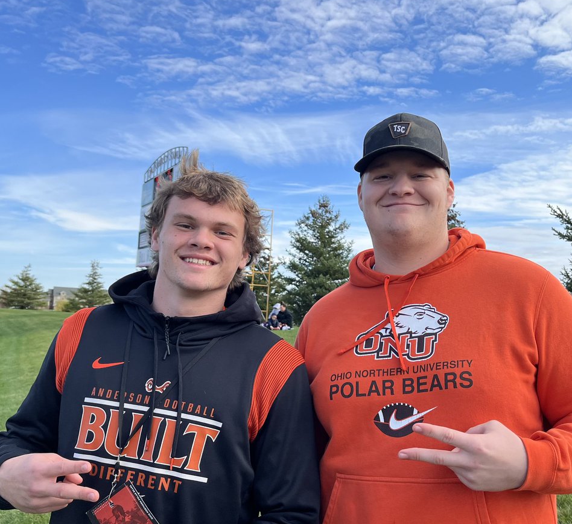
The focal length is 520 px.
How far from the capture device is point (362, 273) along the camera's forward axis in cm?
248

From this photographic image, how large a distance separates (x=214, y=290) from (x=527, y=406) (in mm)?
1287

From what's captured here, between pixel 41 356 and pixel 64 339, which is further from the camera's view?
pixel 41 356

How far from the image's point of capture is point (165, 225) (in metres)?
2.33

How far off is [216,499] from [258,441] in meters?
0.25

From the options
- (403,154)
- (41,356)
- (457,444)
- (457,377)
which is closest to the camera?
(457,444)

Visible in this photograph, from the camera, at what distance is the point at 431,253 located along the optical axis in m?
2.33

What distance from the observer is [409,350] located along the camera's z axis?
6.70ft

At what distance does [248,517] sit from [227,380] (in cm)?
52

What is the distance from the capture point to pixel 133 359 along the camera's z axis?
6.82 feet

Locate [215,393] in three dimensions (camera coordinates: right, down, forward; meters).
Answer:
(-0.27, 0.49, 1.95)

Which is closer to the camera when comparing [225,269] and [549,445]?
[549,445]

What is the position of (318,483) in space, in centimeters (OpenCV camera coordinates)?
(12, 84, 197)

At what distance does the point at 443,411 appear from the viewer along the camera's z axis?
189cm

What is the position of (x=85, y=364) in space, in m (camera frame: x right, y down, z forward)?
(-0.80, 0.41, 2.07)

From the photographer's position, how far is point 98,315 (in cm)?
227

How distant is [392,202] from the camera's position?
2.28 meters

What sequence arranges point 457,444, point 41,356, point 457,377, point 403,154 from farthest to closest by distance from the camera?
1. point 41,356
2. point 403,154
3. point 457,377
4. point 457,444

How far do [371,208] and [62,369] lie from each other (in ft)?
4.89

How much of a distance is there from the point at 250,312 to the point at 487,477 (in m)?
1.07

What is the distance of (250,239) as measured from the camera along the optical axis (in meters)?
2.52

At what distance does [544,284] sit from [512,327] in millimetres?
225
